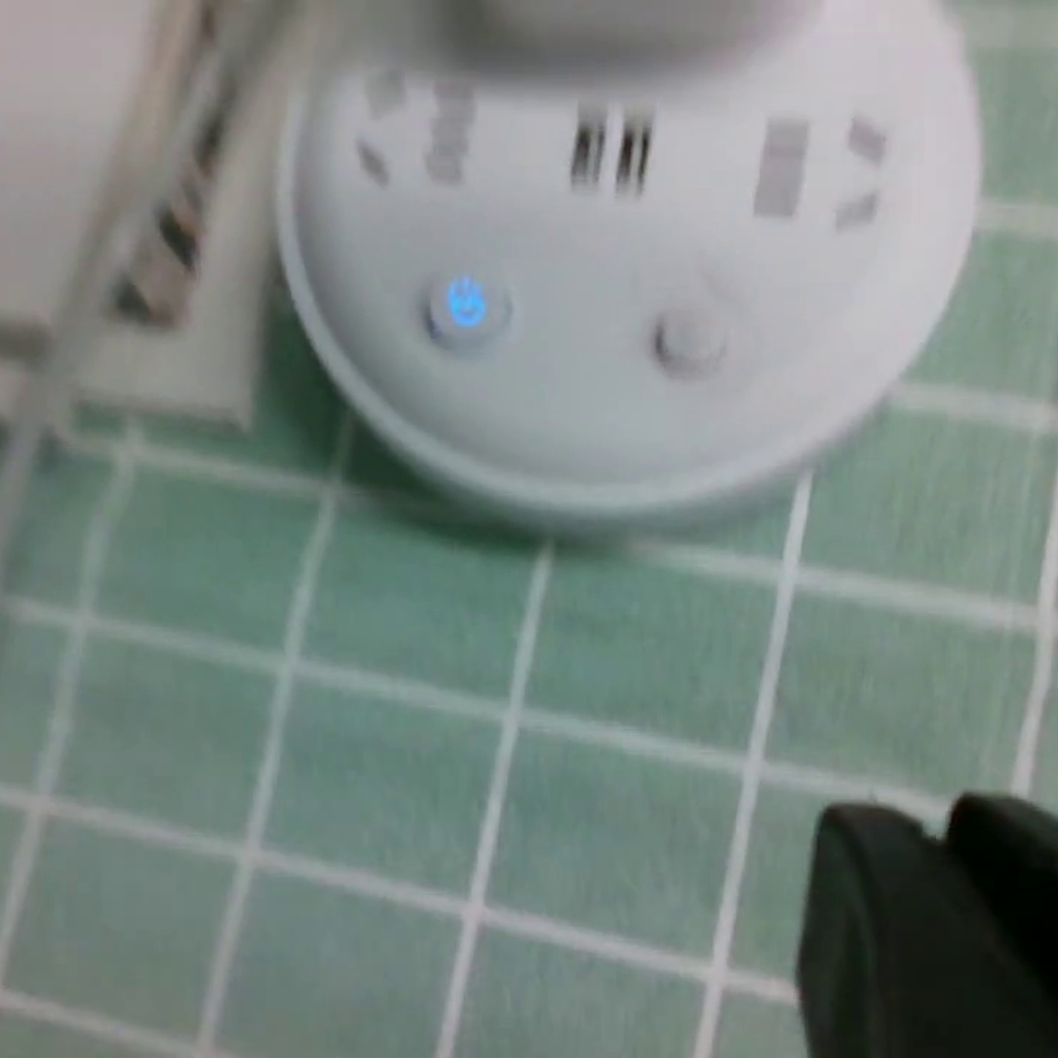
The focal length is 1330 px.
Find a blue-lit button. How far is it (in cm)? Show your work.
Position in the image: (469, 303)
Endpoints: (429, 310), (510, 310)
Size in pixels = 510 - 429 = 81 px
True size: about 1.5 cm
Depth = focal length * true size / size in pixels = 1330 * 1.5 / 81 = 24.6 cm
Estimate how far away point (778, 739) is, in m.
0.264
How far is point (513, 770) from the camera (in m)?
0.271
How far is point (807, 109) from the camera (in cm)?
25.1
